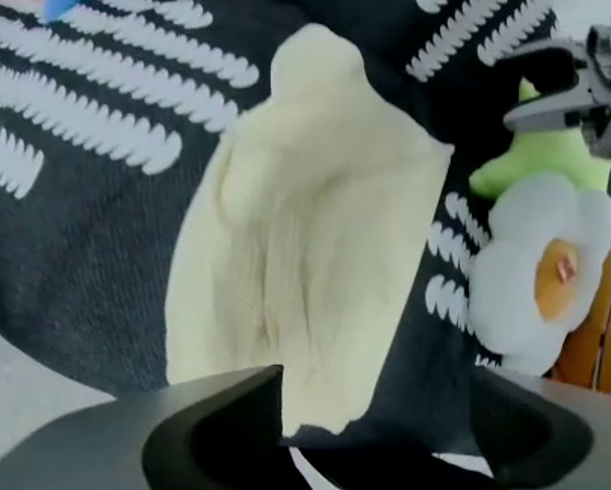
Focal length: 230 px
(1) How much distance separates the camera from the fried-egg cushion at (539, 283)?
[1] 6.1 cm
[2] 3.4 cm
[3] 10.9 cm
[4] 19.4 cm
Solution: 4
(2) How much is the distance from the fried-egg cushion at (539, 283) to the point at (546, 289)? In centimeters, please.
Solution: 1.9 cm.
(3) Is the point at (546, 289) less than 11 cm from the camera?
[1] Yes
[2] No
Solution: 2
